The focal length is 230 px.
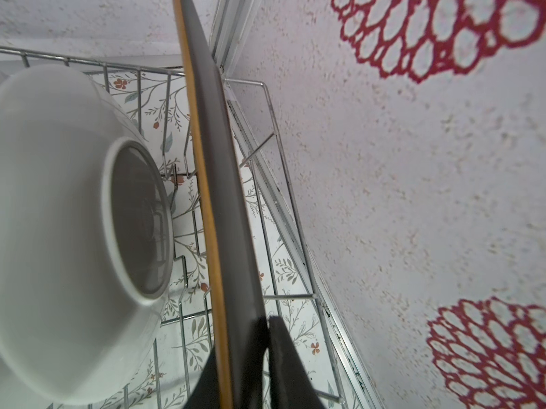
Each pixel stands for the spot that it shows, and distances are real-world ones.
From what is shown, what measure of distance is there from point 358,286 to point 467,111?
0.798ft

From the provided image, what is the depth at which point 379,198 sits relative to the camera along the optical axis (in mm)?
285

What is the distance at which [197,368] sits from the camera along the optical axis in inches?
9.48

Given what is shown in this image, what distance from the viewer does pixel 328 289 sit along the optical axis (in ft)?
1.33

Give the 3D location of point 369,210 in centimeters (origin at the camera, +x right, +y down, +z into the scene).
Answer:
(12.0, 0.7, 30.0)

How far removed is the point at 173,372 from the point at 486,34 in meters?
0.38

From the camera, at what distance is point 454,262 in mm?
245

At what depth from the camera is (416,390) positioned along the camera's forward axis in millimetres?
332

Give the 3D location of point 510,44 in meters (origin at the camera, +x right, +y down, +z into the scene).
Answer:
(0.164, -0.105, 0.171)

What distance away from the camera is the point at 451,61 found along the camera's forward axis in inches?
7.74

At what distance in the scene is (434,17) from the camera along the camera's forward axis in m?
0.20

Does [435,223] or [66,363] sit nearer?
[66,363]

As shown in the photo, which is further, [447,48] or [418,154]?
[418,154]

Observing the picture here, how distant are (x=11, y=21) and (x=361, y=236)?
488 mm

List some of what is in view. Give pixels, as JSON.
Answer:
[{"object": "black plate", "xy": [224, 212]}]

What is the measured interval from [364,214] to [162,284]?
9.79 inches

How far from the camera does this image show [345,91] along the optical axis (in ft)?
0.90

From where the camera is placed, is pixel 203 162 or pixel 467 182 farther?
pixel 467 182
